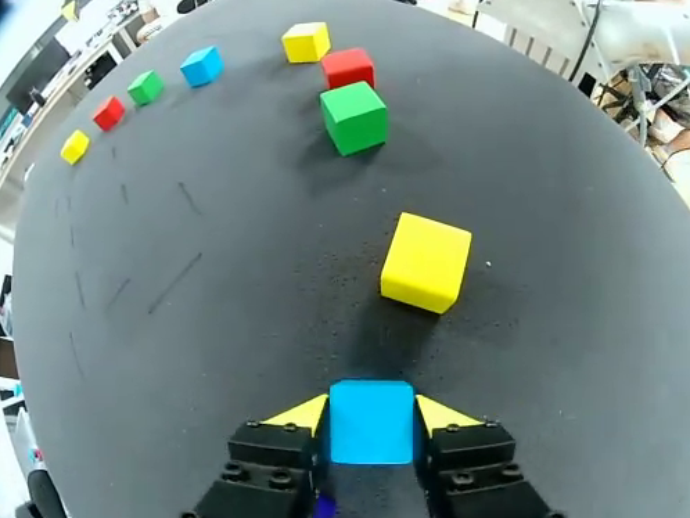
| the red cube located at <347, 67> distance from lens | 16.1 cm |
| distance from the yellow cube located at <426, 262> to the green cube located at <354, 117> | 8.9 cm |
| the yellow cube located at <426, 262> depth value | 10.7 cm |
